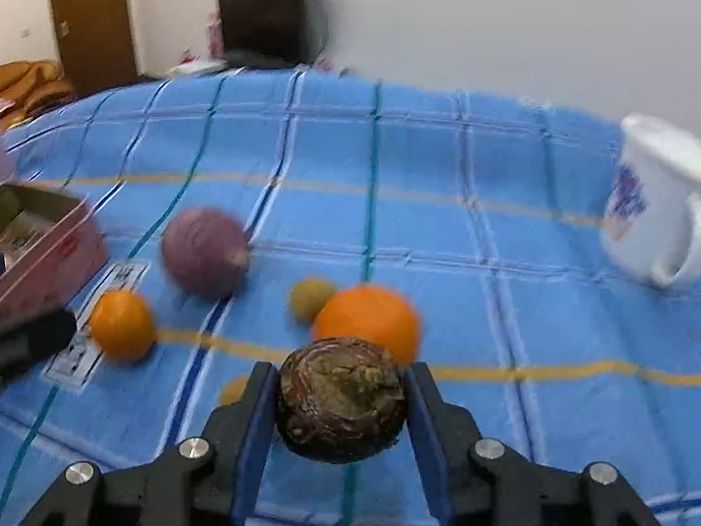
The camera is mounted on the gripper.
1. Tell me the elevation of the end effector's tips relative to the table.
4.1 cm.
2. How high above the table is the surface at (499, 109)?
5.3 cm.
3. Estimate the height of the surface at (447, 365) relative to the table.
0.0 cm.
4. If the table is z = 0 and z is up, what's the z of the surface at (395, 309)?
3.1 cm.
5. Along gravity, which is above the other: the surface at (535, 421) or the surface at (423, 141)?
The surface at (423, 141).
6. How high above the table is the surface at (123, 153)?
1.7 cm.
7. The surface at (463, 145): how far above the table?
2.6 cm.
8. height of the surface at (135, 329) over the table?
1.9 cm.
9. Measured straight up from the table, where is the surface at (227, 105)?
4.2 cm.
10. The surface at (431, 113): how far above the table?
4.4 cm.
